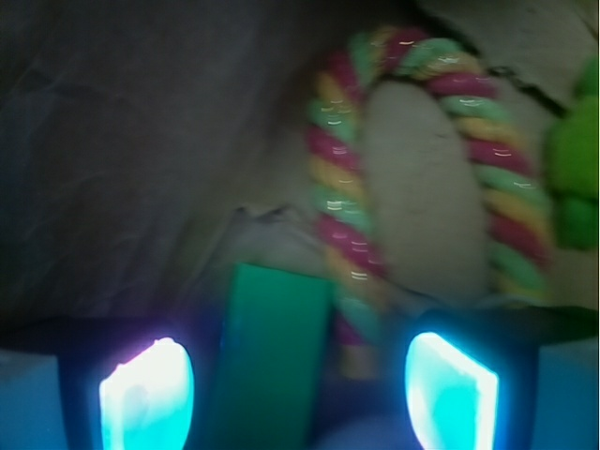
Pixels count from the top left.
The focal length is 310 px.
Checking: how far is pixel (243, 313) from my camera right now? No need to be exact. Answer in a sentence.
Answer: Pixel (243, 313) sits about 11 cm away.
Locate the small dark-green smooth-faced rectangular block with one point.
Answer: (273, 360)
